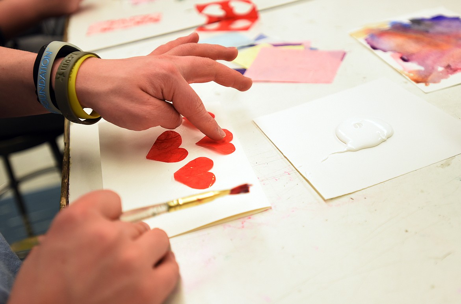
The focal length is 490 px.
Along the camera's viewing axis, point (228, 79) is 49.5 centimetres out.
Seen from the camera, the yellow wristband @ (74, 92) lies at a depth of 44.4 centimetres.
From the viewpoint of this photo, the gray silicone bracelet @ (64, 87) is 44.2 centimetres away.
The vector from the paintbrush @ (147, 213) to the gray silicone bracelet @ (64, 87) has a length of 14.5 centimetres.
